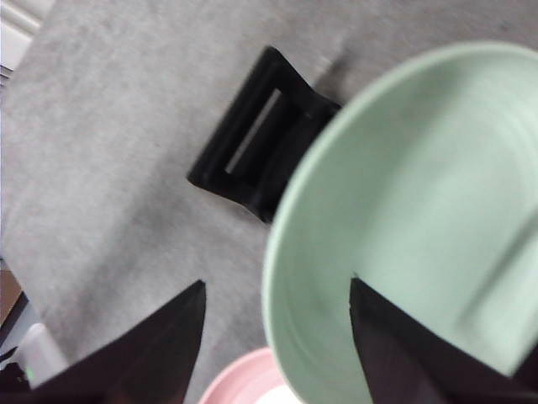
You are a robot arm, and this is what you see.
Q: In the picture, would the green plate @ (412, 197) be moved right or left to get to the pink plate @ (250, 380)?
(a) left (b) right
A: (a)
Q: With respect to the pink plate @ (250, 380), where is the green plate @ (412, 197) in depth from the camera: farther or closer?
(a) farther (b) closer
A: (b)
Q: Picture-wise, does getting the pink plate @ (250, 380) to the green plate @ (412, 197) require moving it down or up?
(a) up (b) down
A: (a)
